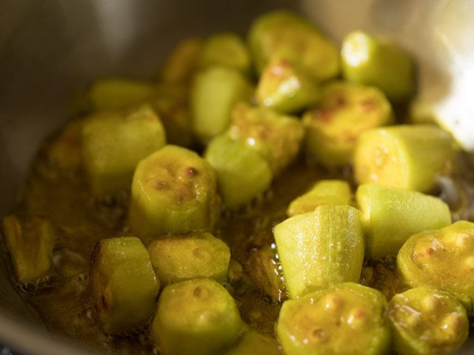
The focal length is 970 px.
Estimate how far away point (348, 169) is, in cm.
30.2
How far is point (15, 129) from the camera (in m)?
0.303
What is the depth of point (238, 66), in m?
0.323
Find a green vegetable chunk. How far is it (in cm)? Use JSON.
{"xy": [403, 156], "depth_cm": 28.1}
